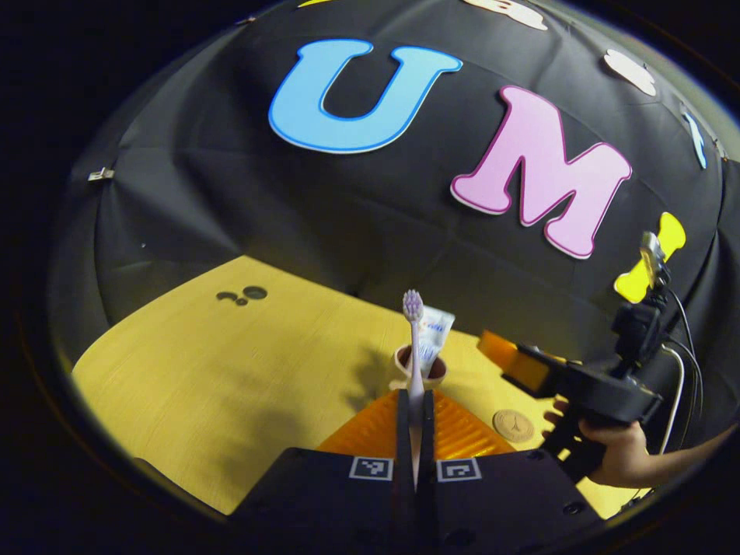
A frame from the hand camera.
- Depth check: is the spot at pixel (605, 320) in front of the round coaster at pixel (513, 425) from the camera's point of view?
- no
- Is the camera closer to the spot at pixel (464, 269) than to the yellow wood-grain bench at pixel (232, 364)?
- no
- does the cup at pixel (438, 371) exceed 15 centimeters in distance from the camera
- yes
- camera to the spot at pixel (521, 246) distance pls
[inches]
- about 16.0 inches
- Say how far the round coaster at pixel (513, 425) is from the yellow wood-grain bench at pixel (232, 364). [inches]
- about 17.4 inches
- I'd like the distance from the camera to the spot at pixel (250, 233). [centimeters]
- about 50.5 centimeters
